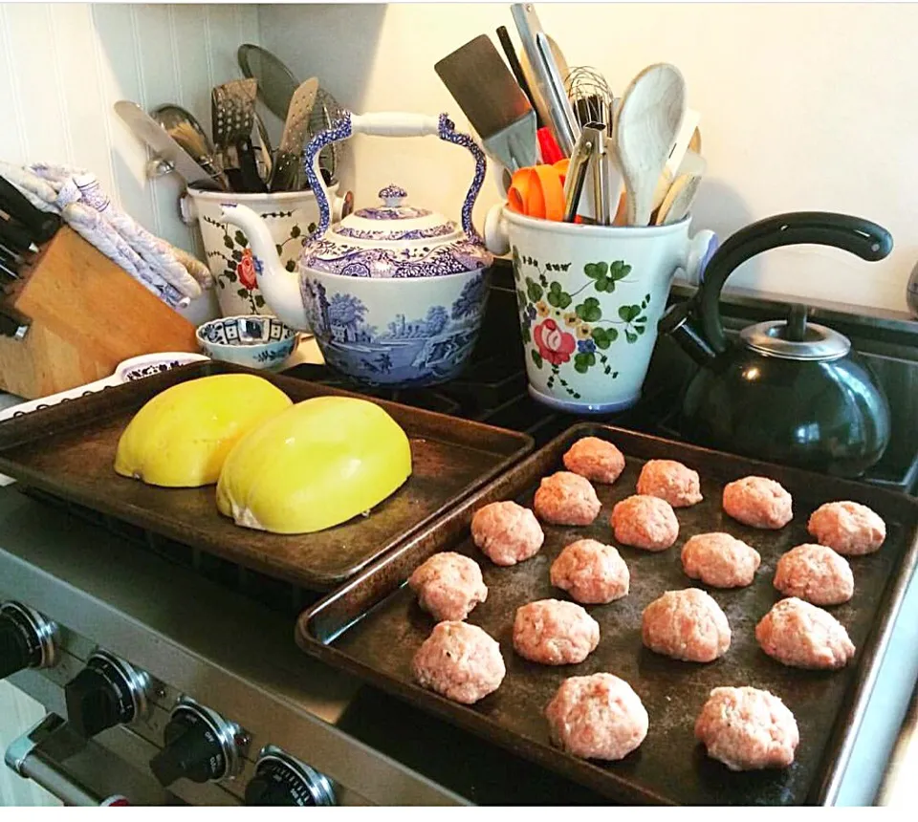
**How much distance lies between the white utensil jar with flowers at pixel (592, 303) and the blue and white teapot at pixel (382, 270), point to point? Answer in a sentence.**
I'd say 0.200 m.

**What's the depth to the blue and white teapot? Tell me briefly.**
Maybe 1.224 m.

**Estimate depth: the black tea kettle. Tell me briefly.**
Depth: 1.097 m.

**How far does the camera sit from the wooden spoon at pixel (648, 134)? Tell me briefly.**
Depth: 1.097 m.

